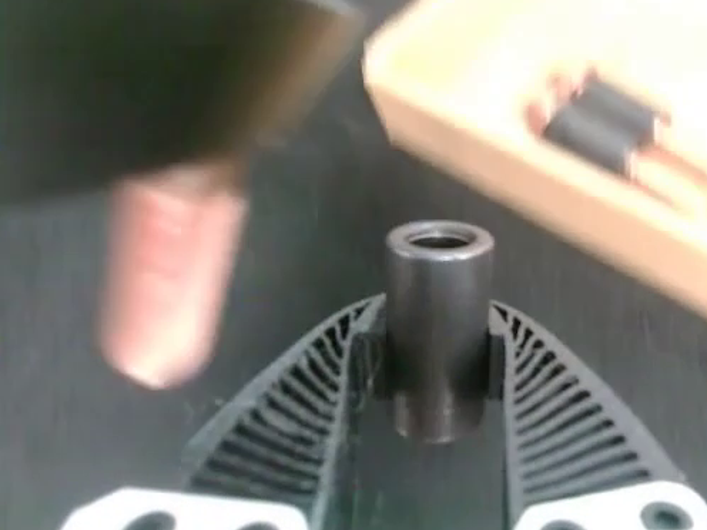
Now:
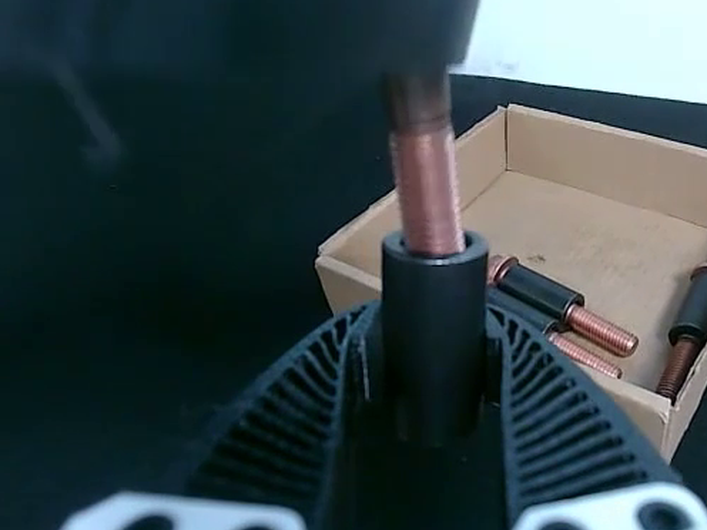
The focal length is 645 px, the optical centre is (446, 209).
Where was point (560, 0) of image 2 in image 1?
out of view
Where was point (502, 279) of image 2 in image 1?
[579, 90]
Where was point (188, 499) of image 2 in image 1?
on the gripper
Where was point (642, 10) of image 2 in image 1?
out of view
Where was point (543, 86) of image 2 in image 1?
out of view
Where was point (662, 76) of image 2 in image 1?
out of view
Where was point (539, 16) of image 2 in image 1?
out of view
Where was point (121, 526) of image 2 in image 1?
on the gripper
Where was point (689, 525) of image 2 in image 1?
on the gripper
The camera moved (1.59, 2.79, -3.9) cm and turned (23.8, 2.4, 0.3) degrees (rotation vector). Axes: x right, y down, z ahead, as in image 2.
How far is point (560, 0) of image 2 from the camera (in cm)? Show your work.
Match in image 1: out of view, so can't triangulate
Estimated depth ≈ 41.8 cm
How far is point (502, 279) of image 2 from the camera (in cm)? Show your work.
Match in image 1: (579, 90)
Lens distortion: small
Without the rotation = (579, 90) rotated by (-23.8, -2.4, -0.3) degrees = (552, 361)
Shift in y = 361 - 279 = 82 px
Pixels from centre = 361 - 209 = 152 px
Depth = (focal length · move down - pixels from centre · move ahead) / shift = (645 · 2.79 - 152 · (-3.9)) / 82 = (1799.55 - (-592.8)) / 82 = 2392.35 / 82 = 29.2 cm
